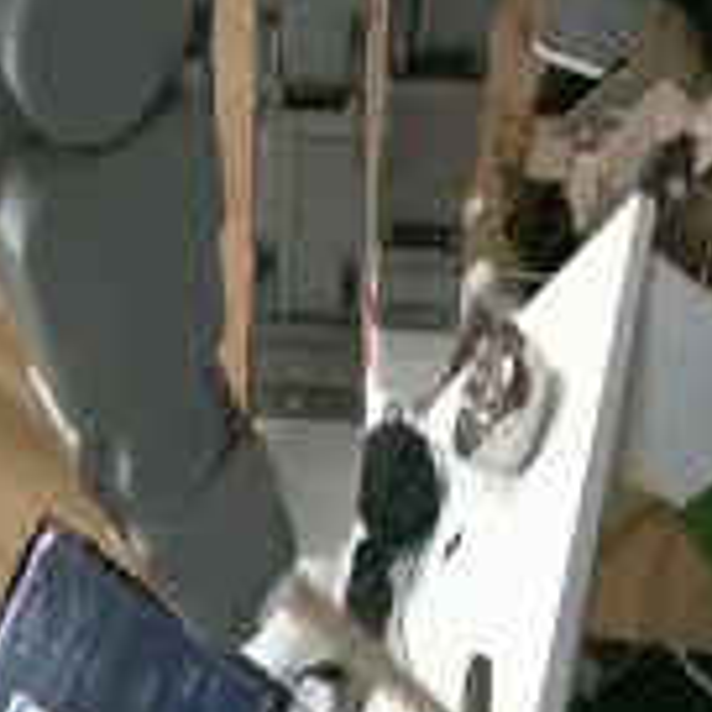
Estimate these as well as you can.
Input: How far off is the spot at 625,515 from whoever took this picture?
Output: 6.2ft.
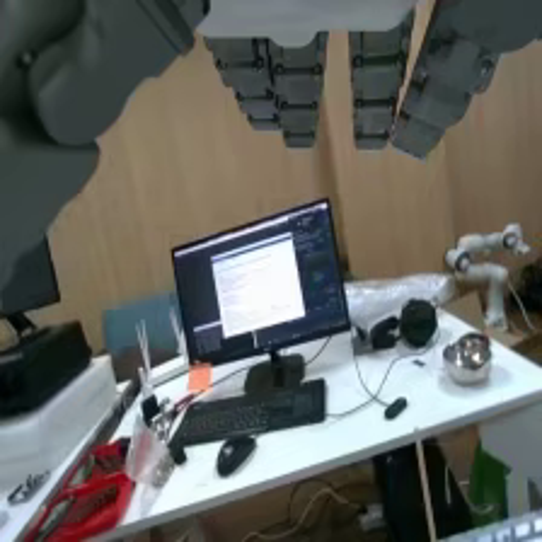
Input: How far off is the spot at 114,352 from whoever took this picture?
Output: 8.3ft.
